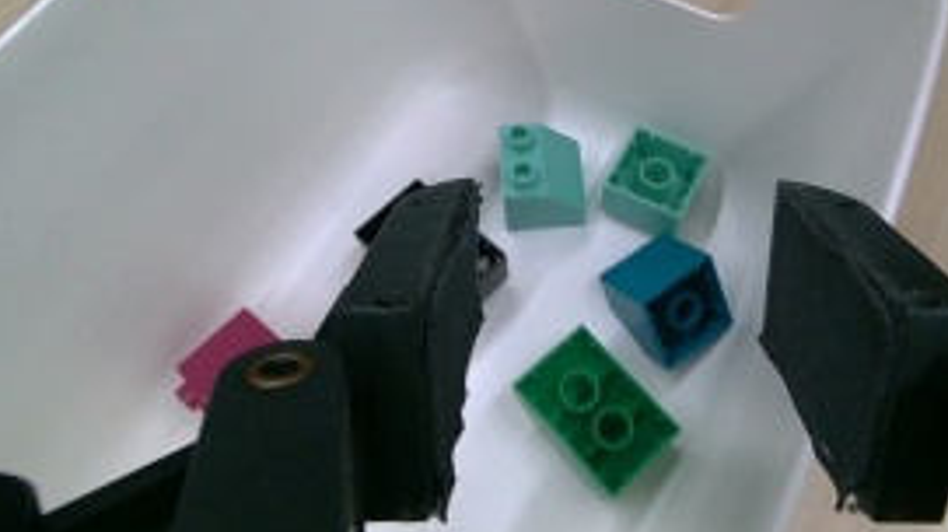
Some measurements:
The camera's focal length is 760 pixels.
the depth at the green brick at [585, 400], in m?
0.251 m
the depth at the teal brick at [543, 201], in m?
0.281 m
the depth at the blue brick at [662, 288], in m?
0.256 m
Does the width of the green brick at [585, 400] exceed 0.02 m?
yes
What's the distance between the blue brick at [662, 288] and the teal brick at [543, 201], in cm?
5.6 cm
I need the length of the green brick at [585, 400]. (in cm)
4.7 cm
